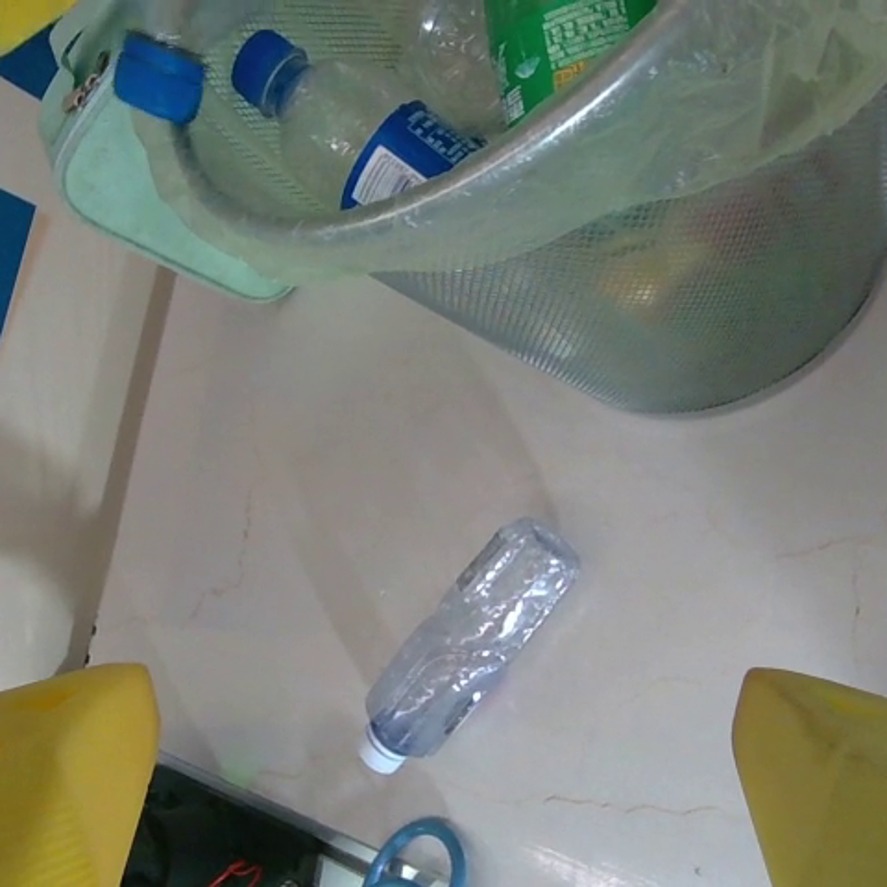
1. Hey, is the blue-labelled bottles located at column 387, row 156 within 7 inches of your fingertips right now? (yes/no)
no
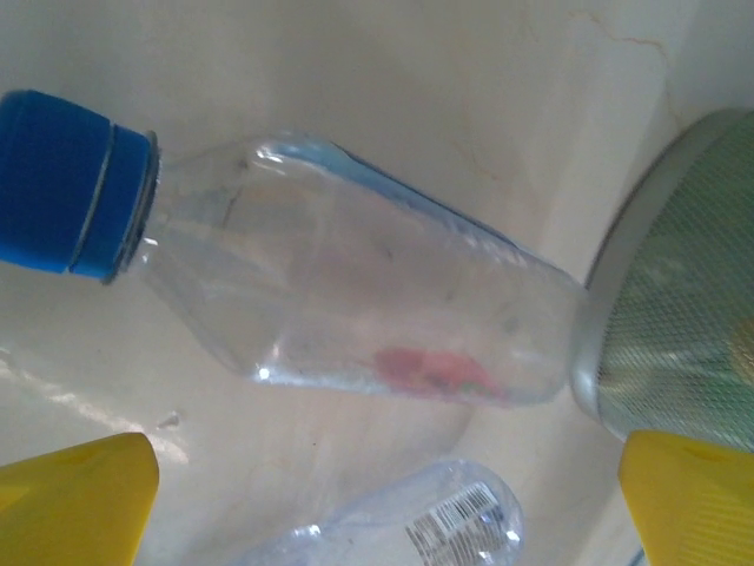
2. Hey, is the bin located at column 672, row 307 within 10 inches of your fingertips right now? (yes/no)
yes
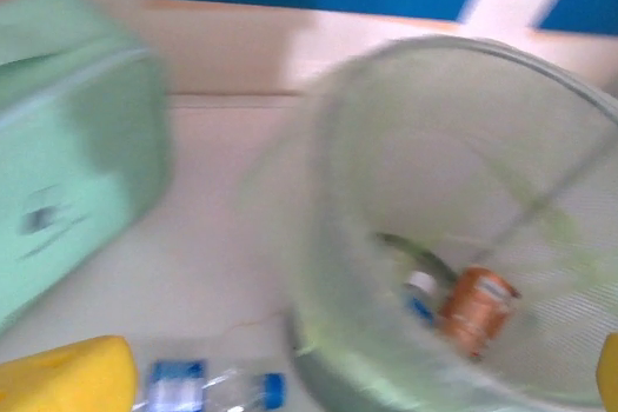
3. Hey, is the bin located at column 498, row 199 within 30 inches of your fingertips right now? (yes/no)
yes
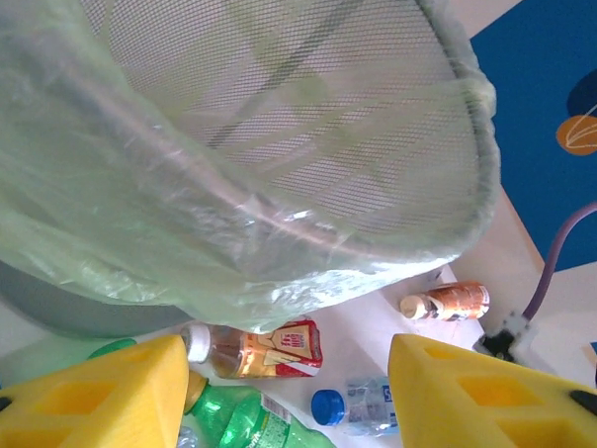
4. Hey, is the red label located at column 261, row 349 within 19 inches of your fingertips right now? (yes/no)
yes
